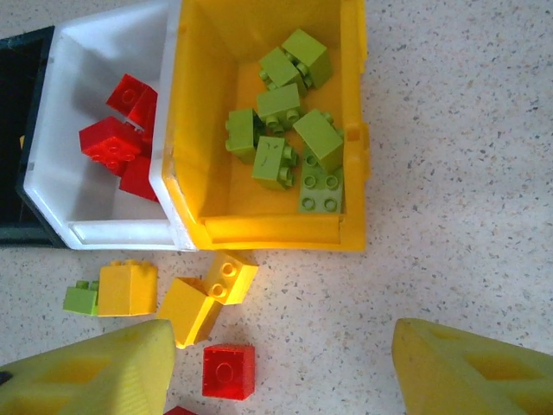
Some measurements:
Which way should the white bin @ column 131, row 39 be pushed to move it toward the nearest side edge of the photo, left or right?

Left

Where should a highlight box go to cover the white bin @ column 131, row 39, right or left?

Left

